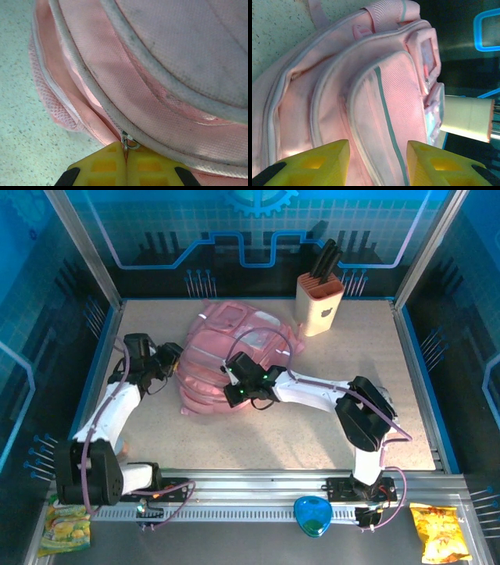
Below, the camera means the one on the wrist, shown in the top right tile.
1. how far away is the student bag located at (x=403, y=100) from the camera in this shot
21.6 centimetres.
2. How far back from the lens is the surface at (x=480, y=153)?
77.5 centimetres.
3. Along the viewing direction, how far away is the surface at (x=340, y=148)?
7.6 centimetres.
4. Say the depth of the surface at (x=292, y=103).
14.5 centimetres.
